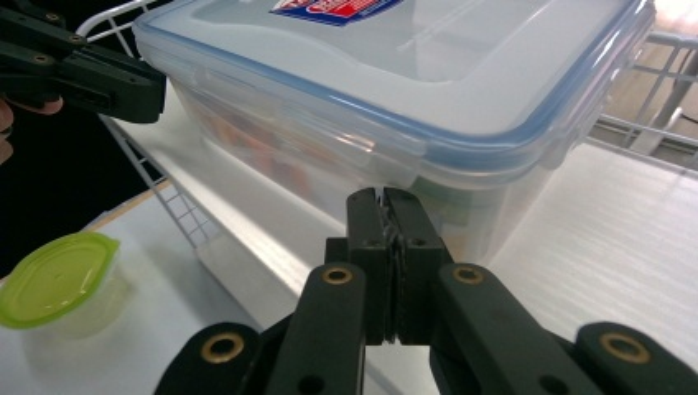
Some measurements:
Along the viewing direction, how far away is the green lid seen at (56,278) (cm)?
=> The green lid seen at (56,278) sits about 34.6 cm away.
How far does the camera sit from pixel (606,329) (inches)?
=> It's roughly 2.2 in from the lens.
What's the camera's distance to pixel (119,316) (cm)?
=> 36.8 cm, roughly.
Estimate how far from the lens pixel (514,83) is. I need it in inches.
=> 3.7 in, roughly.
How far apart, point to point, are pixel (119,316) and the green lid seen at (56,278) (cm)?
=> They're about 6.8 cm apart.
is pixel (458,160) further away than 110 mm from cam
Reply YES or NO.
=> NO
